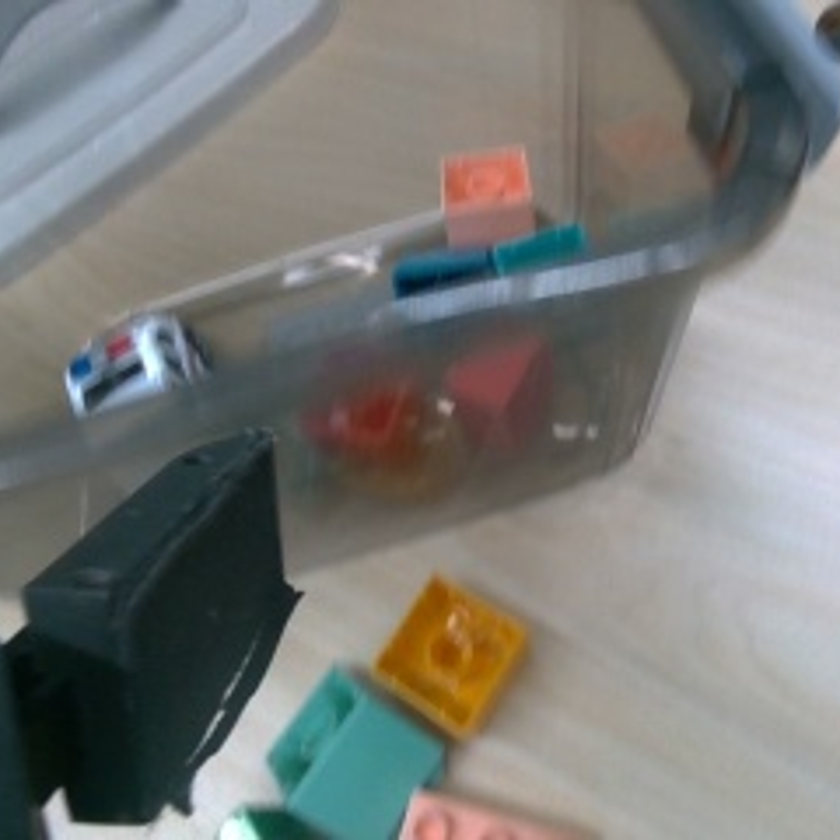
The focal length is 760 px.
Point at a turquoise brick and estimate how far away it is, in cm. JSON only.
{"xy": [355, 757], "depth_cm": 19.1}
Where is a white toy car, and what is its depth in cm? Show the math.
Location: (141, 358)
Opposite edges: (68, 382), (194, 340)
Size in the image = √((194 - 68)² + (382 - 340)²) = 133 px
Physical size ≈ 4.3 cm
Depth = focal length · physical size / size in the image = 760 · 4.3 / 133 = 24.6 cm
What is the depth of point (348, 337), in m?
0.12
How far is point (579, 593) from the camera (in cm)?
23.0
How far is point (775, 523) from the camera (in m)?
0.23
